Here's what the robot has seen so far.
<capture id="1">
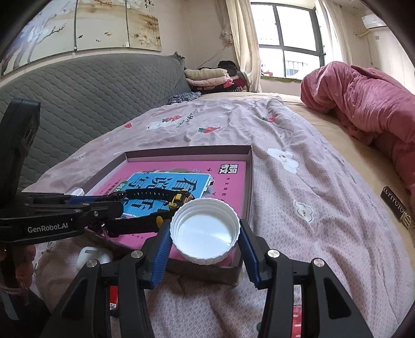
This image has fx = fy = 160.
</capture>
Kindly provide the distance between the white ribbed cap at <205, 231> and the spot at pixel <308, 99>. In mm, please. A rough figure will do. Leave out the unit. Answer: 985
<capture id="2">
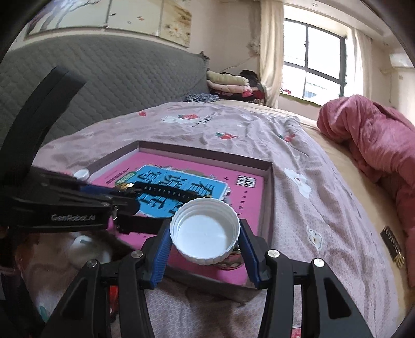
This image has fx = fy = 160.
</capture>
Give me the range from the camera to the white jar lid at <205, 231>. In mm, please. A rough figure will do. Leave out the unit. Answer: 115
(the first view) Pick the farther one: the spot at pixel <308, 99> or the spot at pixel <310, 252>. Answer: spot at pixel <308, 99>
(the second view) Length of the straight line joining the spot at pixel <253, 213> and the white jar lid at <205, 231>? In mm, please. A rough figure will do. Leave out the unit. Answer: 105
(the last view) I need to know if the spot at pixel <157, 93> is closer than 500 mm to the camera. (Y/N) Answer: N
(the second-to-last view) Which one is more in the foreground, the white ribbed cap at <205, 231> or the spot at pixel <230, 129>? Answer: white ribbed cap at <205, 231>
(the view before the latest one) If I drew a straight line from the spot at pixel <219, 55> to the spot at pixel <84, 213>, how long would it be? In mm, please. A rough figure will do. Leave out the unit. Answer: 2959
